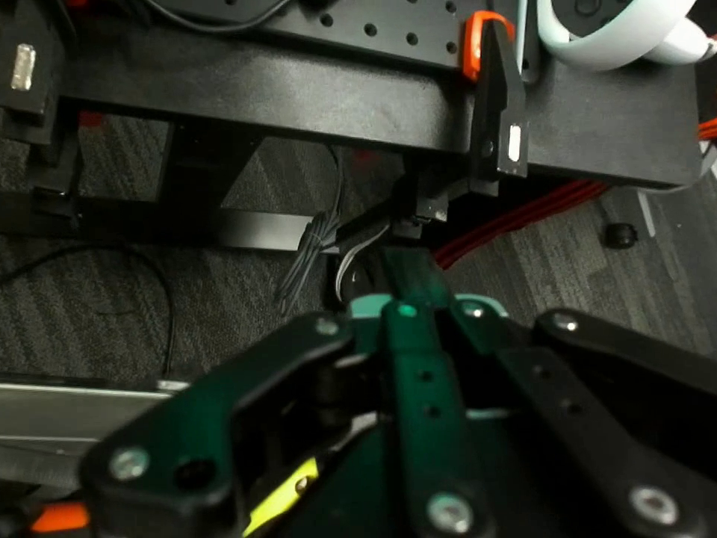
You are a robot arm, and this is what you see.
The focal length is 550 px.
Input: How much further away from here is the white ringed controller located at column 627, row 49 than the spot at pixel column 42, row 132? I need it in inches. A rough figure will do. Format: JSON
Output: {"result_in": 3}
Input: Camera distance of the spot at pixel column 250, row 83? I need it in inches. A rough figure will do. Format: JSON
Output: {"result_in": 12}
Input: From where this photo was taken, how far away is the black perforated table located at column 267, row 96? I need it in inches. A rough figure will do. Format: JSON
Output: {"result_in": 12}
